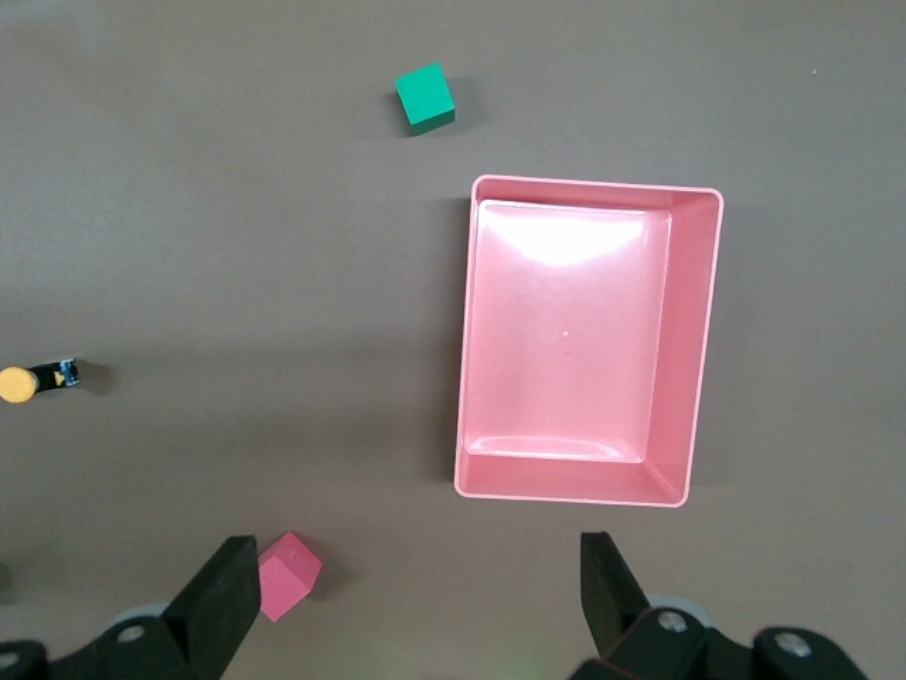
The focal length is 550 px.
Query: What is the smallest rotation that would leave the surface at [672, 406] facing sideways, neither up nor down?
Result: about 4°
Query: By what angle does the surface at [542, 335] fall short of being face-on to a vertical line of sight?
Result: about 0°
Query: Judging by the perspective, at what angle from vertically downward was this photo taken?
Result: about 8°
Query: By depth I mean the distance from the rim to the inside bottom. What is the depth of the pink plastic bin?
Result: about 9.4 centimeters
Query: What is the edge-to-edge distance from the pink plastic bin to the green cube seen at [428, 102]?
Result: about 7.8 centimeters
